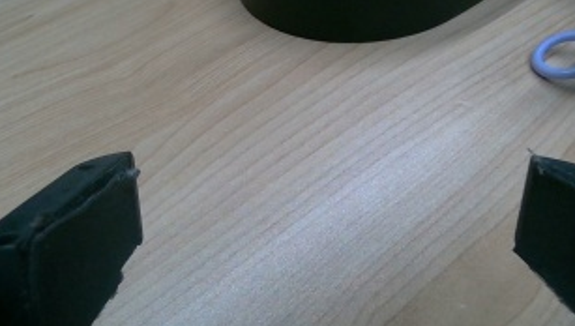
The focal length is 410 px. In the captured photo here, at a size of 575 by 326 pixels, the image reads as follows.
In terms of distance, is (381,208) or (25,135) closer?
(381,208)

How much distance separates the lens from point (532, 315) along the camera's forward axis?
120 millimetres

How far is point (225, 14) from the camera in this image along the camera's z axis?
0.232 metres

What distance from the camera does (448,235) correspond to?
0.138m

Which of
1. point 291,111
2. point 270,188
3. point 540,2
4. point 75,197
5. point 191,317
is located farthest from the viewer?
point 540,2

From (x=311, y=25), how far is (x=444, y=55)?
66 mm

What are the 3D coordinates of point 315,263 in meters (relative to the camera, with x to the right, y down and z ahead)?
(0.009, 0.034, 0.138)

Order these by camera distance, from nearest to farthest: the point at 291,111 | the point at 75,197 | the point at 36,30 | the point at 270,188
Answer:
the point at 75,197 < the point at 270,188 < the point at 291,111 < the point at 36,30

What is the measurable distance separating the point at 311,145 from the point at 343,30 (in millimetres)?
67

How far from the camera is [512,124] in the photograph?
0.161 m

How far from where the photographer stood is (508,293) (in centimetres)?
12.5

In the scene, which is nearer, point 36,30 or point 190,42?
point 190,42

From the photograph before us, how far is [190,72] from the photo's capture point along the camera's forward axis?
205 millimetres

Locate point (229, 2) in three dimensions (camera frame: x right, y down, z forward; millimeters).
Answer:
(-34, -95, 238)

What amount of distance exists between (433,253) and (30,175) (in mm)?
167

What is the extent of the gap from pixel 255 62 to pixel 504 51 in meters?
0.118

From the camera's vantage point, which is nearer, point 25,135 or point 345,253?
point 345,253

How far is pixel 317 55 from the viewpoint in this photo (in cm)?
20.1

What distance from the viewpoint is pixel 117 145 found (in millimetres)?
181

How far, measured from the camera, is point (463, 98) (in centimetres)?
17.2

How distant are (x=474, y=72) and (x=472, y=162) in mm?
51

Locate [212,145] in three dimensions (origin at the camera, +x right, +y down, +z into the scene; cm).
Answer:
(-3.2, -0.8, 17.4)

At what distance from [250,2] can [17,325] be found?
19.6 centimetres
